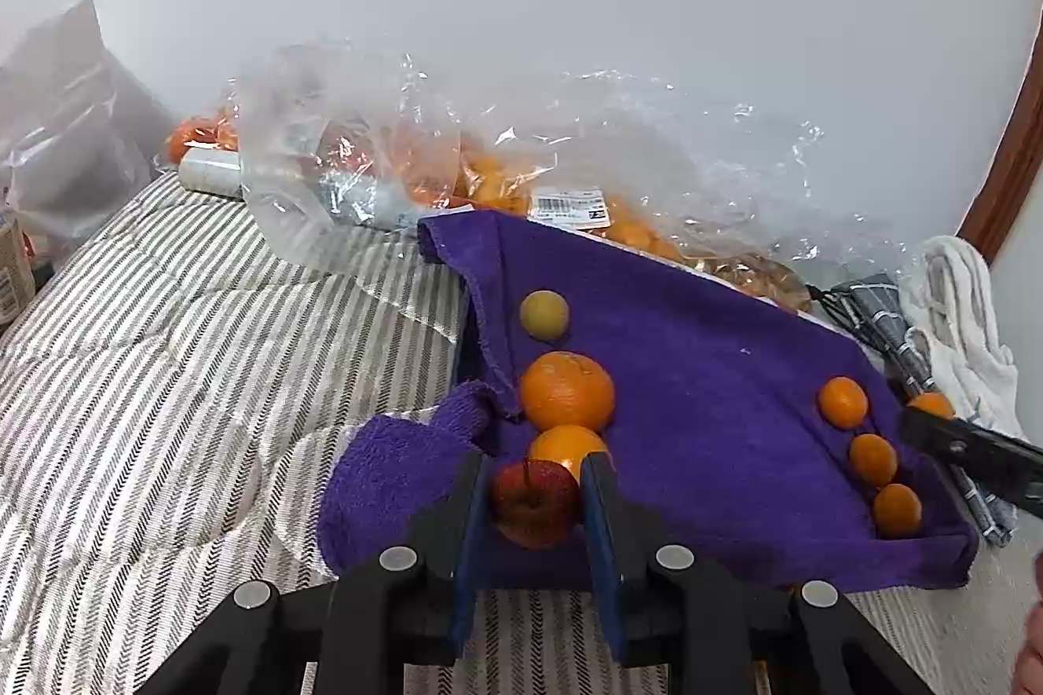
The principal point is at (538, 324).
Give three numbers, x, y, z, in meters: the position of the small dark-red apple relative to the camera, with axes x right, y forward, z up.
(0.001, 0.105, -0.036)
